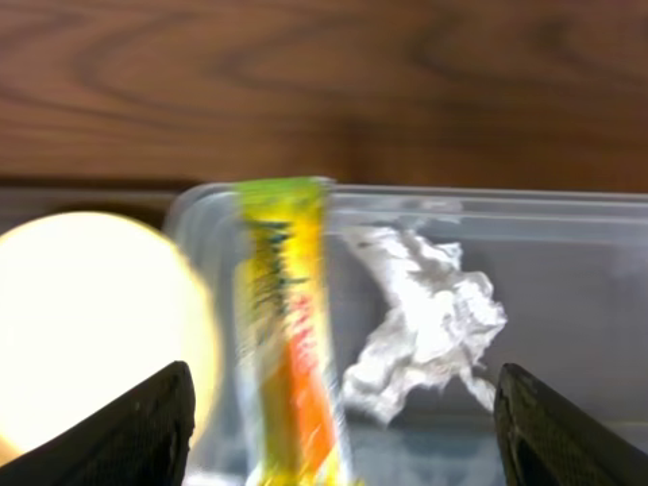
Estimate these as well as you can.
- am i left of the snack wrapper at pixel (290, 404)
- nope
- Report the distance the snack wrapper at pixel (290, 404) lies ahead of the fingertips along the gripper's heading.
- 0.060m
